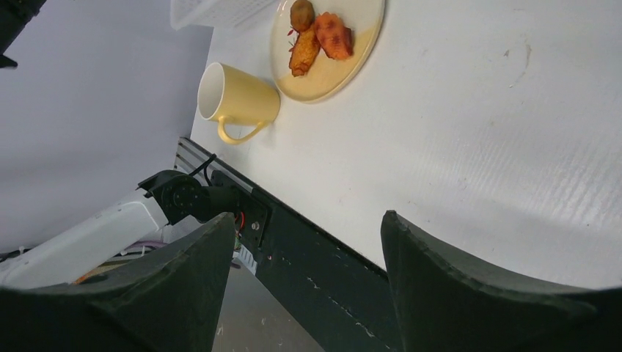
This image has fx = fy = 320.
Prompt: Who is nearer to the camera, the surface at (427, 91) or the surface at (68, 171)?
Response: The surface at (427, 91).

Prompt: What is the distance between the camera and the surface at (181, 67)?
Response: Approx. 0.700 m.

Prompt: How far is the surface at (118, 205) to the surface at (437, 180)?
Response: Approx. 0.426 m.

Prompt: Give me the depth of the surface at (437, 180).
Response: Approx. 0.304 m.

